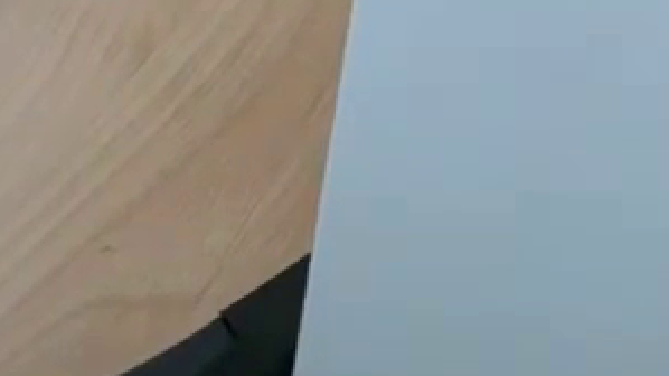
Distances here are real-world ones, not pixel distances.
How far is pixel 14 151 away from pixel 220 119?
42 millimetres

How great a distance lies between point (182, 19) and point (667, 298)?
0.464 feet

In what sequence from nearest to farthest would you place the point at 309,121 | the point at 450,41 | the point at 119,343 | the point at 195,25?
the point at 450,41
the point at 119,343
the point at 309,121
the point at 195,25

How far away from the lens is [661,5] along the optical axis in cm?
8.7

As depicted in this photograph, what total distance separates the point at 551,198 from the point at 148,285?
3.36 inches

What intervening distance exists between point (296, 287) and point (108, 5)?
0.125m

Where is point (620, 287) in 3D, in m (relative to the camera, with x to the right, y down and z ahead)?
(0.027, 0.010, 0.066)

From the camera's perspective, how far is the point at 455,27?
9.0 centimetres

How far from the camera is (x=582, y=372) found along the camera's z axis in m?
0.063

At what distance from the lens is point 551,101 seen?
8.0 cm

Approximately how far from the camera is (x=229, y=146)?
0.153 metres

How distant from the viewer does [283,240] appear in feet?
0.451

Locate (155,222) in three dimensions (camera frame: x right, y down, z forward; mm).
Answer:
(-32, 6, 145)

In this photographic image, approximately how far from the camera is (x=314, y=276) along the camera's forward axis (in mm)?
73

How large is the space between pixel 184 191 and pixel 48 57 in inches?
2.20

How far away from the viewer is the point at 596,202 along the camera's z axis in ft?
0.236

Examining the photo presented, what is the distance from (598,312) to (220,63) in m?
0.120

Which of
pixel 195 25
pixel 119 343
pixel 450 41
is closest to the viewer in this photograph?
pixel 450 41

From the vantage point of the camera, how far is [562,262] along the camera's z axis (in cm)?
6.9

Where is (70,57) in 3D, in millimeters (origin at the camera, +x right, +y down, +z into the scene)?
(-58, -30, 178)

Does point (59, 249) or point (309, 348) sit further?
point (59, 249)

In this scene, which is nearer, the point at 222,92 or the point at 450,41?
the point at 450,41

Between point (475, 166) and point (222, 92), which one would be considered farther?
point (222, 92)
